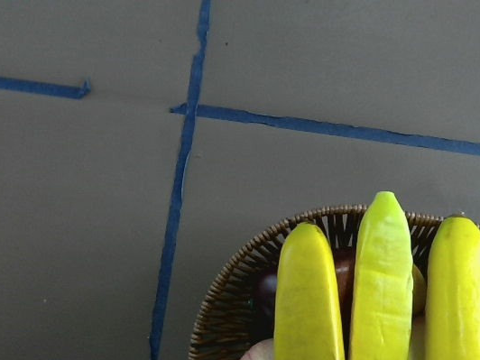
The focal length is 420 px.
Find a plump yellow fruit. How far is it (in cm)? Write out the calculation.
Location: (383, 259)
Endpoints: (352, 311), (410, 314)
Apparent span = √((410 - 352)² + (314 - 311)²) = 58 px
Actual span ≈ 3.3 cm
Depth = focal length × actual span / apparent span = 420 × 3.3 / 58 = 23.9 cm
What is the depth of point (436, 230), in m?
0.29
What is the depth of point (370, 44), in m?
0.34
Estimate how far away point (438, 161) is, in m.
0.34
